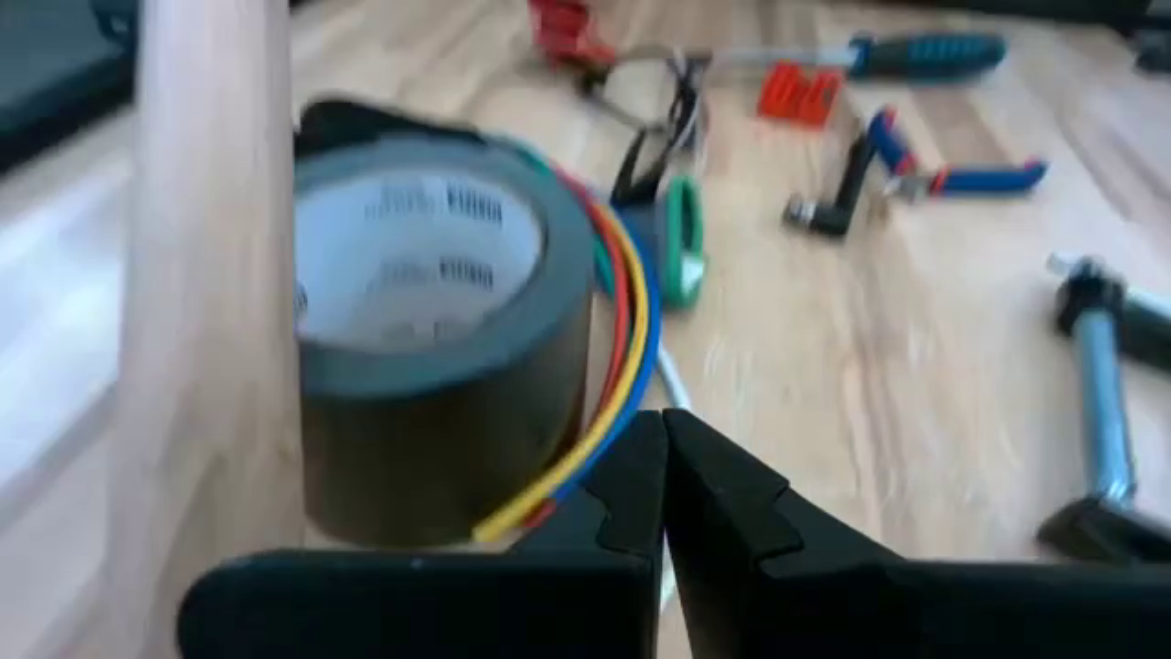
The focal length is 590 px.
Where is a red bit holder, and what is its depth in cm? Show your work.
Position in the image: (798, 97)
Opposite edges: (763, 86), (833, 101)
Apparent size = sqrt((833 - 763)^2 + (101 - 86)^2) = 72 px
True size ≈ 4.7 cm
Distance = focal length * true size / apparent size = 590 * 4.7 / 72 = 38.5 cm
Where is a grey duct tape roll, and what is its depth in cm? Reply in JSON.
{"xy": [396, 429], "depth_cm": 13.2}
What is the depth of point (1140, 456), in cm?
21.3
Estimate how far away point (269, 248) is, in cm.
11.0
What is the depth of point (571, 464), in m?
0.180
